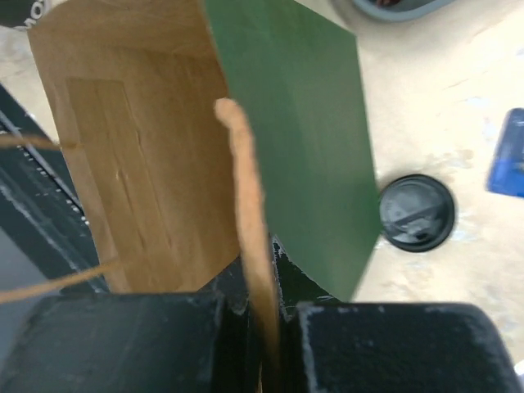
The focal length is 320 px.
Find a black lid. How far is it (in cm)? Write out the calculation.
Location: (417, 205)
Endpoints: (417, 174), (417, 251)
Size in the image = 251 - 174 = 77 px
Real size ≈ 9.3 cm
Distance = focal length * real size / size in the image = 320 * 9.3 / 77 = 38.6 cm
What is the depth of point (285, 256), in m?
0.111
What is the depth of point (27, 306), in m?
0.487
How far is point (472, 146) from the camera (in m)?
0.396
